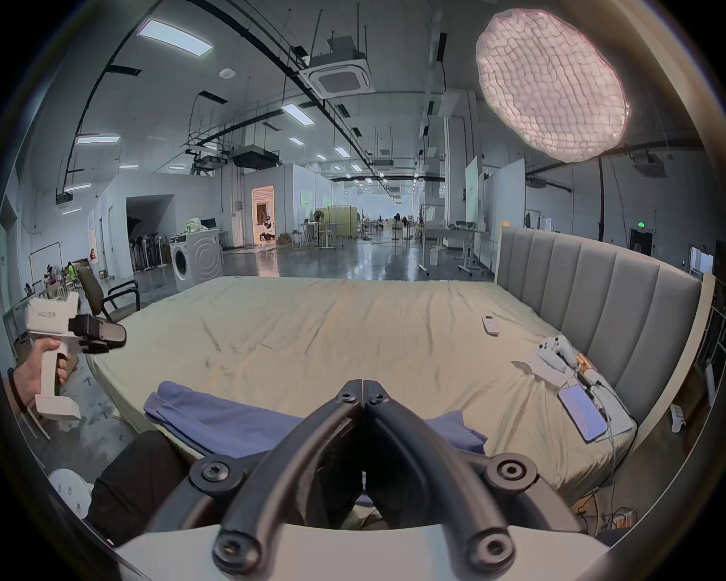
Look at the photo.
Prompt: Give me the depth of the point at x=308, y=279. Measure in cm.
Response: approx. 128.9 cm

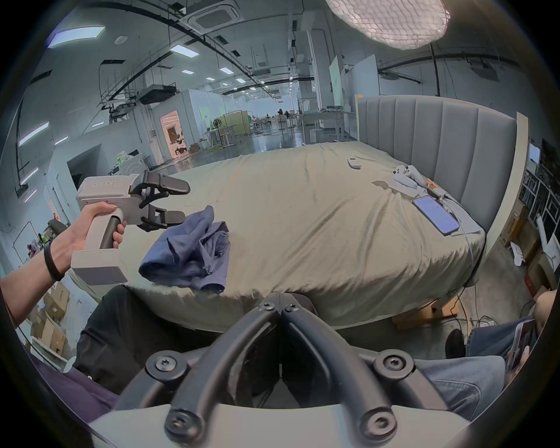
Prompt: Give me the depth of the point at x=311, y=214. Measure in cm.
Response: approx. 42.9 cm

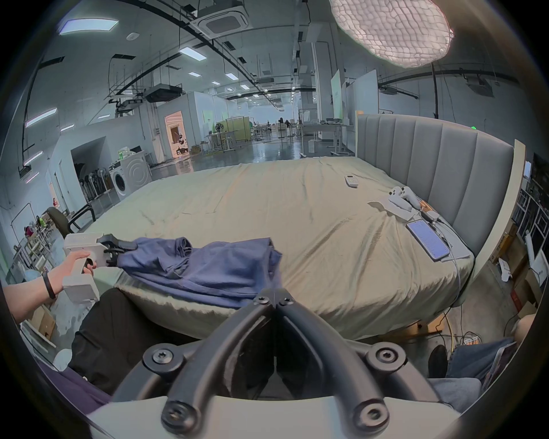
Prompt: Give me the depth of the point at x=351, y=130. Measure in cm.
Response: approx. 330.5 cm

